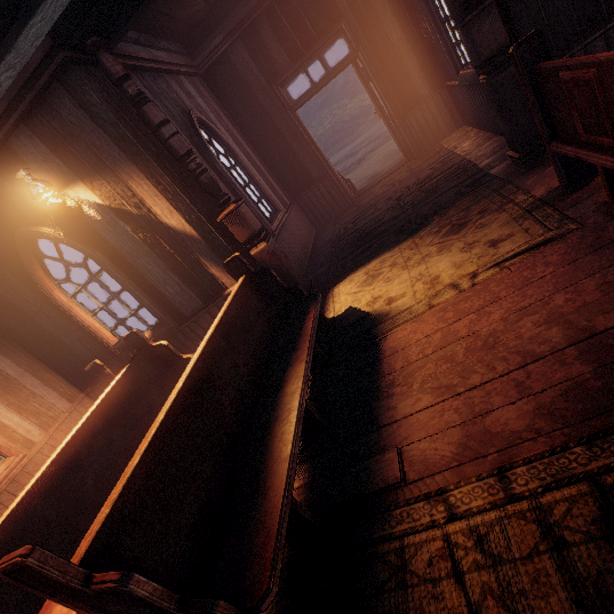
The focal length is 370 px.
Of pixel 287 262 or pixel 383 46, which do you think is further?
pixel 383 46

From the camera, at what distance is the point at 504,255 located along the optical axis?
3102 mm

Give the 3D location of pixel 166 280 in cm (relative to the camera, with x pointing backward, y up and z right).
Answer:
(-527, 36, -195)

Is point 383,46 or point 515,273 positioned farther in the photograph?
point 383,46

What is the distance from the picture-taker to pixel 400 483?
6.90 ft

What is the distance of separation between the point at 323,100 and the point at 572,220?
38393 millimetres

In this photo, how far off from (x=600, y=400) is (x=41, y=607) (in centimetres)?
385

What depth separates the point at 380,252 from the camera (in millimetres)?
4985

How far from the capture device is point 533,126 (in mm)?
3863

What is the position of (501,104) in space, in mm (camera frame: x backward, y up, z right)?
(-3804, 2109, 2041)

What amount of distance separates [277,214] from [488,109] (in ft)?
12.5

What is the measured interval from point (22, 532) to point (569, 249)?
460 centimetres

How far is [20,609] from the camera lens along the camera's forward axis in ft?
8.33

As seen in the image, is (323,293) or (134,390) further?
(323,293)

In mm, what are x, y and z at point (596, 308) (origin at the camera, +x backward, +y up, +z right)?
(-2135, -9, 1771)

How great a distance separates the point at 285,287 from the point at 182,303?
7.03 feet

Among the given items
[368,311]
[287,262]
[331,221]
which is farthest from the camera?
[331,221]

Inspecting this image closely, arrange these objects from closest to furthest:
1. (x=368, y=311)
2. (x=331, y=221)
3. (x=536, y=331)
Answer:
(x=536, y=331) < (x=368, y=311) < (x=331, y=221)

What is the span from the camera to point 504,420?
6.47 ft

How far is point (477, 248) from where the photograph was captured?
346 centimetres

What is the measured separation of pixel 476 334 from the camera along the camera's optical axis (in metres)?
2.64

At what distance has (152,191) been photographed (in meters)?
4.66

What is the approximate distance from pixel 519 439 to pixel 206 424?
188 cm
